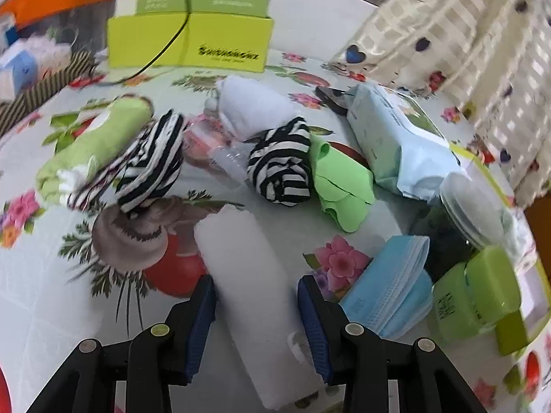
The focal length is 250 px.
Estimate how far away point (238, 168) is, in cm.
15.1
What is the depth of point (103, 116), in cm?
16.0
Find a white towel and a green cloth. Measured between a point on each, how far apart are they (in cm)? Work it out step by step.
White towel: pixel (256, 295), depth ≈ 11.2 cm
Green cloth: pixel (74, 166), depth ≈ 12.5 cm
Offset in the image plane ≈ 13.4 cm
Depth offset = 12.5 − 11.2 = 1.3 cm
Distance = √(offset in the image plane² + depth offset²) = √(13.4² + 1.3²) = 13.5 cm
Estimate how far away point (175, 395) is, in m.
0.090
